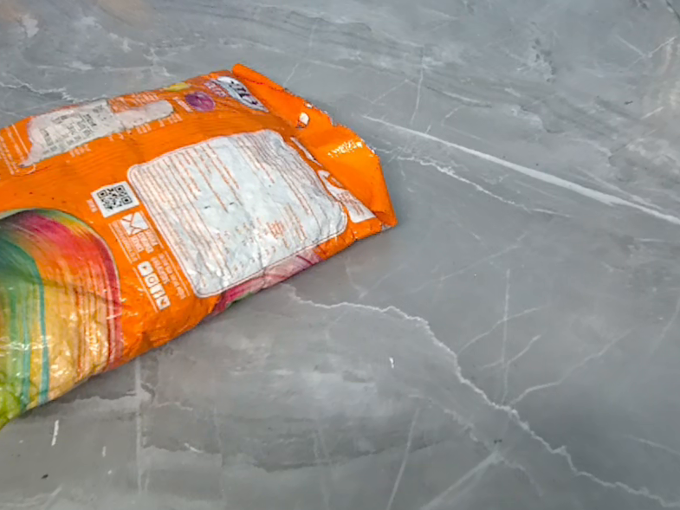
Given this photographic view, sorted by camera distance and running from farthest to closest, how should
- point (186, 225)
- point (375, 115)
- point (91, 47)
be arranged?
point (91, 47) → point (375, 115) → point (186, 225)

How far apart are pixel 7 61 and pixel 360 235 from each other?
0.234 metres

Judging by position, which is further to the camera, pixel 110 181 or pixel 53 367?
pixel 110 181

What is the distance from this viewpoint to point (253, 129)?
0.241m

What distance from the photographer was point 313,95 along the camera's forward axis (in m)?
0.296

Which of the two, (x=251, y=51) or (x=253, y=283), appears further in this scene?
(x=251, y=51)

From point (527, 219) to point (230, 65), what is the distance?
0.587 ft

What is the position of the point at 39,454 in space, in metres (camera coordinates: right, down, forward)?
(-0.090, 0.056, 0.196)

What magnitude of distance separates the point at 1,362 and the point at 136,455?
45 mm

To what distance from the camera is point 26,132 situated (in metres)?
0.233

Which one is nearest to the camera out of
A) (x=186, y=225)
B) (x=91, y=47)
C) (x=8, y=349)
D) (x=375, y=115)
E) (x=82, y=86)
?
(x=8, y=349)

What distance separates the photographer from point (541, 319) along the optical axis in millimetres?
206

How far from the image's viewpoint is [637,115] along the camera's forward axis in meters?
0.268

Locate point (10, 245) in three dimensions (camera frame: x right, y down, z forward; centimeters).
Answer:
(-10.1, -0.4, 19.8)

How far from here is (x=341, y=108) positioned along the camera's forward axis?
0.288m

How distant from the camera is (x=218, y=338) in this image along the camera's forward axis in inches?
8.41

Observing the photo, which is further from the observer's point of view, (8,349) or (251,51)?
(251,51)

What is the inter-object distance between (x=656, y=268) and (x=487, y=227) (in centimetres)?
6.7

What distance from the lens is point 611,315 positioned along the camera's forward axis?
0.667 feet

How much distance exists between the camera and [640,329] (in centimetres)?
19.9

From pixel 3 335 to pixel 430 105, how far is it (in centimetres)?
19.7

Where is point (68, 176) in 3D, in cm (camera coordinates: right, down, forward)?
(-9.2, -2.6, 21.5)

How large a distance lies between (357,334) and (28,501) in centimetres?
10.7
